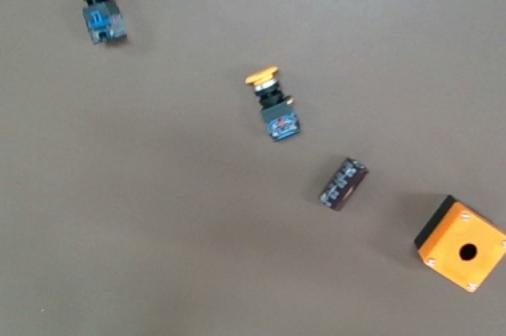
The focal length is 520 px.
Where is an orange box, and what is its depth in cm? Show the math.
Position in the image: (461, 246)
Edges: (440, 273), (481, 217)
Size in the image = √((481 - 440)² + (273 - 217)²) = 69 px
Physical size ≈ 8.0 cm
Depth = focal length · physical size / size in the image = 520 · 8.0 / 69 = 60.3 cm
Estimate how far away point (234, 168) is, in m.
0.63
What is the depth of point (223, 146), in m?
0.63
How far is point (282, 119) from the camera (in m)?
0.59
